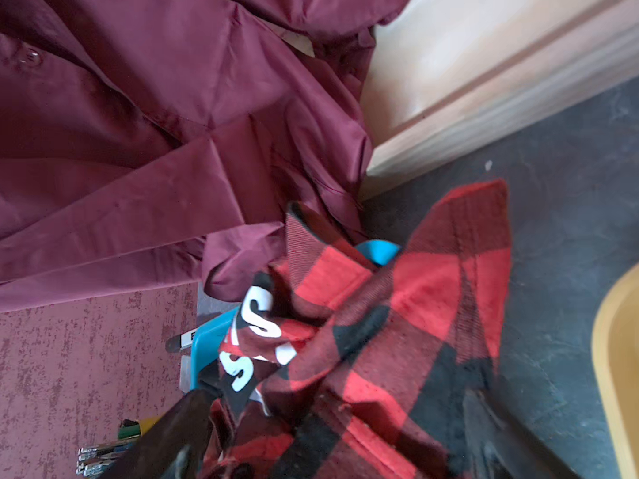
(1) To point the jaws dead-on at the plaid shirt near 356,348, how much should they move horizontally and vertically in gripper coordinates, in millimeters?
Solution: Shift 12 millimeters right and 35 millimeters down.
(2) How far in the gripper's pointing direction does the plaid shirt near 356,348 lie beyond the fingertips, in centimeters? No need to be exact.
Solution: 6 centimeters more.
